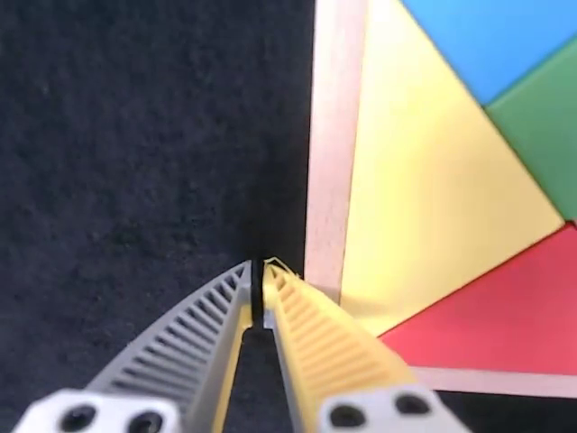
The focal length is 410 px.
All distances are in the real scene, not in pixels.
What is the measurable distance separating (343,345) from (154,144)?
7.7cm

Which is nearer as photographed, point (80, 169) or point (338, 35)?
point (338, 35)

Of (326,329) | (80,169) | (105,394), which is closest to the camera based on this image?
(105,394)

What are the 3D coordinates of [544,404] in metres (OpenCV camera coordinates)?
(0.092, 0.067, 0.141)

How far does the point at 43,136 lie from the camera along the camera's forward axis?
0.122m

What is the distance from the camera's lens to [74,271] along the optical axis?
14.3 centimetres

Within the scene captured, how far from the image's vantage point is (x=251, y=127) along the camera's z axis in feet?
0.385

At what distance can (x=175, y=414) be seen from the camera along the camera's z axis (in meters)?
0.070

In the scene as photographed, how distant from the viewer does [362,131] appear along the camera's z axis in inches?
4.29

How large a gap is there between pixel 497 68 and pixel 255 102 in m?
0.060

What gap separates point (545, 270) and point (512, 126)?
0.138 ft

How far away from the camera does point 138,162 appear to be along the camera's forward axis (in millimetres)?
124

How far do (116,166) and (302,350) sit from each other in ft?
0.254

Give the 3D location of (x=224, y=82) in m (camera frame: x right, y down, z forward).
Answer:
(-0.015, -0.035, 0.112)

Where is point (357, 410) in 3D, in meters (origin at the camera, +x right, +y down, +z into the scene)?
(0.014, 0.035, 0.073)

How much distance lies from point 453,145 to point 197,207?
0.076 meters

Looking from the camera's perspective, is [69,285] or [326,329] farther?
[69,285]

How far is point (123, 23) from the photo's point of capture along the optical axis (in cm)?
10.7

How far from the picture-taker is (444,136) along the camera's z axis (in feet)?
0.341

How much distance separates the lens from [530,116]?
100 millimetres

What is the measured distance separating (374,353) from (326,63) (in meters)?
0.071

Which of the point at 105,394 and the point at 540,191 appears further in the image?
the point at 540,191

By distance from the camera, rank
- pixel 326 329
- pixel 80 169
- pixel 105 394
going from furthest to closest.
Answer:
pixel 80 169, pixel 326 329, pixel 105 394
